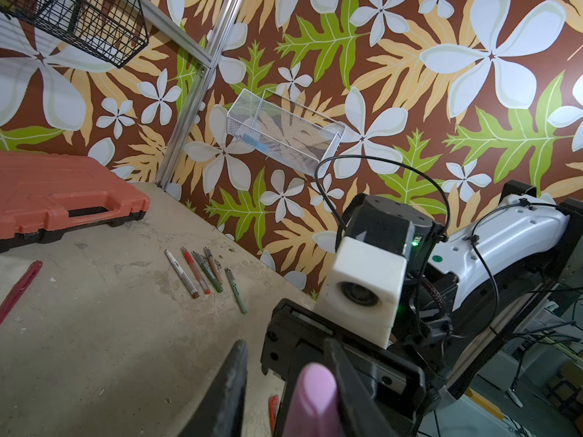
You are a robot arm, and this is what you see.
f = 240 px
Operator: Can you estimate how far the point at (281,361) is from the point at (102,240)?
(1) 437 mm
(2) 203 mm
Robot: (1) 437 mm
Operator: What's the depth to the point at (361,420)?
(1) 61 mm
(2) 35 mm
Robot: (1) 61 mm
Operator: Who's farther from the camera here, the point at (109,350) or the point at (102,240)?
(1) the point at (102,240)
(2) the point at (109,350)
Robot: (1) the point at (102,240)
Operator: In this photo, does the point at (281,361) lie less than 88 mm from the point the shot was taken from?
(1) No
(2) Yes
Robot: (1) No
Operator: For this image, is the point at (58,158) less than 710 mm away from the camera?
(1) Yes
(2) No
Robot: (1) Yes
Operator: How far into the scene is the point at (468,332), counting from the camera?
(1) 740 mm
(2) 366 mm
(3) 1495 mm
(4) 181 mm
Robot: (2) 366 mm
Operator: Where along the depth axis is the point at (226,33), counting from the camera?
(1) 708 mm
(2) 1224 mm
Robot: (1) 708 mm
